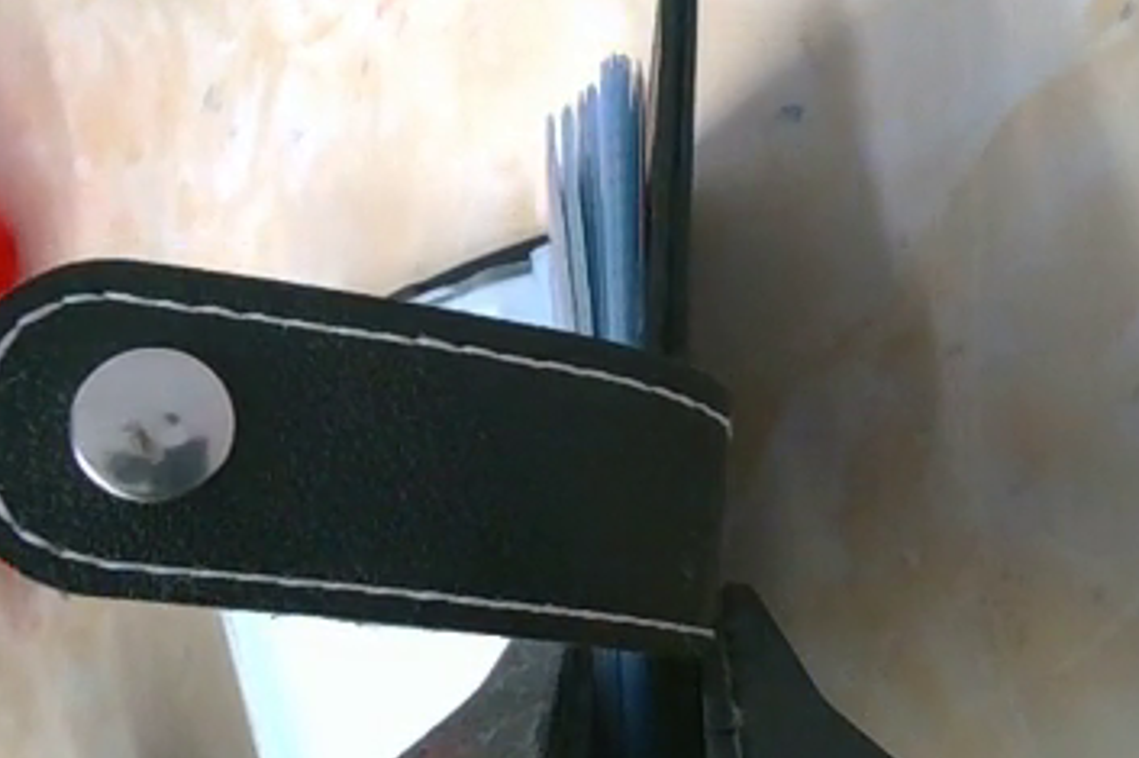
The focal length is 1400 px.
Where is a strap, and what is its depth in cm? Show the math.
Position in the image: (469, 475)
Opposite edges: (320, 614), (352, 293)
Apparent size = √((352 − 320)² + (614 − 293)²) = 323 px
Physical size ≈ 2.1 cm
Distance from the camera = focal length × physical size / apparent size = 1400 × 2.1 / 323 = 9.1 cm
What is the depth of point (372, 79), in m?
0.224
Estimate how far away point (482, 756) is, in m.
0.095
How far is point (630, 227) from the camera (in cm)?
13.1
